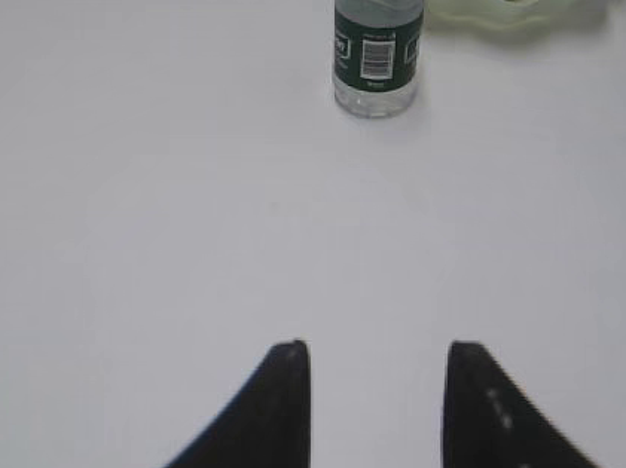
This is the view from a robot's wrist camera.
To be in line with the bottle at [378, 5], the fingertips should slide 0.7 centimeters right.
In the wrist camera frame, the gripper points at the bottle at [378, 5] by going up.
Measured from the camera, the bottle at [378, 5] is 44.5 centimeters away.
